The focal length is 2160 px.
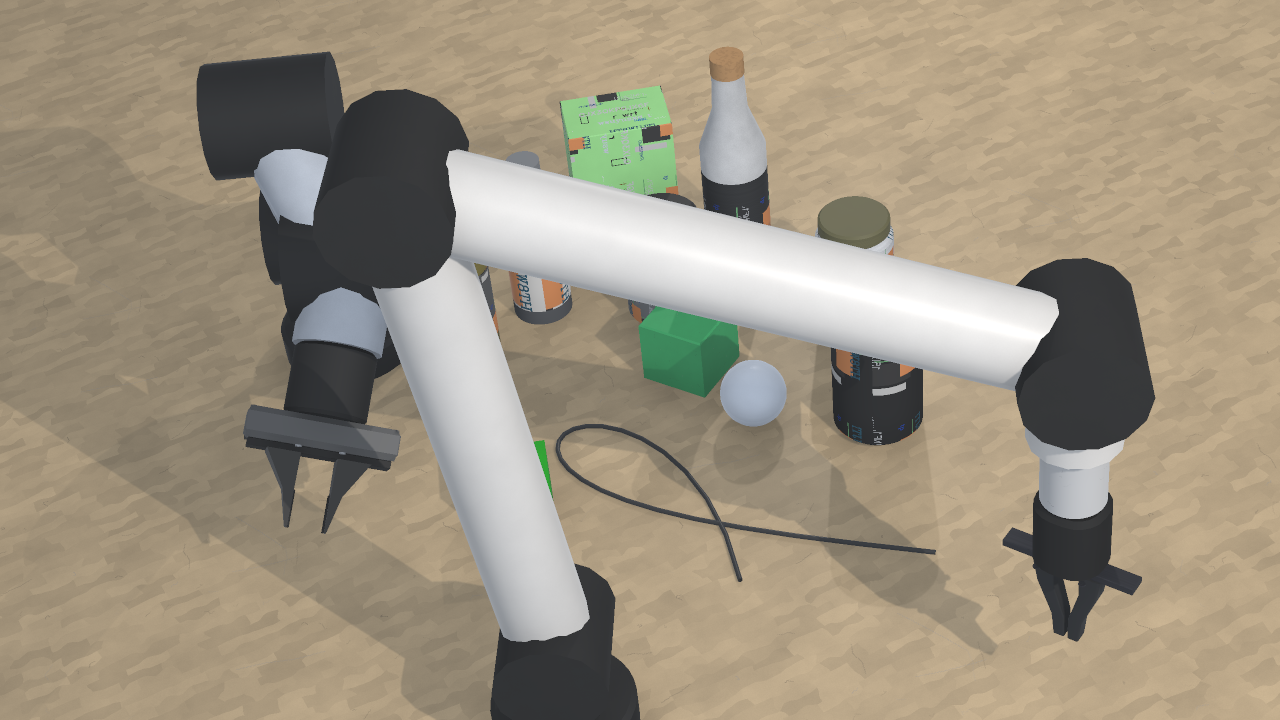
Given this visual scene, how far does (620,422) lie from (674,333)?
0.298 ft

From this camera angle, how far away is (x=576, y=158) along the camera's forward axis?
191.7 cm

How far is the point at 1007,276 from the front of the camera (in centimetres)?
197.4

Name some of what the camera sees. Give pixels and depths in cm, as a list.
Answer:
- bottle (733, 145): 190.3 cm
- ball (753, 393): 181.0 cm

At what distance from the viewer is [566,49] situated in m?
2.337

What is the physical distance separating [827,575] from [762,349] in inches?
11.24

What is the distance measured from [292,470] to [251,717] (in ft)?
0.628

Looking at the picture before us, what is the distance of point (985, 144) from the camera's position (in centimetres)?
213.5

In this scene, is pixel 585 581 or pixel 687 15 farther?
pixel 687 15

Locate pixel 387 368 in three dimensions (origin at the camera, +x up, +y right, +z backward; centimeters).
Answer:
(-0.8, -22.7, -193.7)

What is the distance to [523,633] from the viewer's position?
4.924 ft

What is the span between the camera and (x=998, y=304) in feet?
4.333

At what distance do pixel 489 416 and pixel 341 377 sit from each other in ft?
0.979

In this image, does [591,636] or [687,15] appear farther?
[687,15]

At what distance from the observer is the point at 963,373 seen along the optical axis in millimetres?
1333

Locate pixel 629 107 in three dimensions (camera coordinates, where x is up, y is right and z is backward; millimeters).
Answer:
(227, -9, -1934)

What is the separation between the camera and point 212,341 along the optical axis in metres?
2.002

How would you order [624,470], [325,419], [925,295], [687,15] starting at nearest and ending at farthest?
[925,295]
[325,419]
[624,470]
[687,15]
